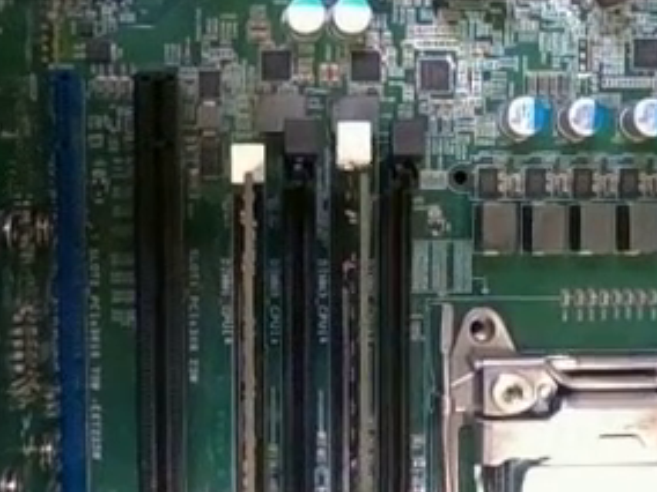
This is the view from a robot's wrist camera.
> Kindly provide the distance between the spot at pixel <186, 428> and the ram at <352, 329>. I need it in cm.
4.1 centimetres
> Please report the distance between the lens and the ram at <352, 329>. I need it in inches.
7.4 inches
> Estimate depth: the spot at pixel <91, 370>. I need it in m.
0.188 metres
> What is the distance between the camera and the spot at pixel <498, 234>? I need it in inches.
7.5 inches
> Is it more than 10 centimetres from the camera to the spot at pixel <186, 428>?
Yes
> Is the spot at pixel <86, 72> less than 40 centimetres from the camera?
Yes
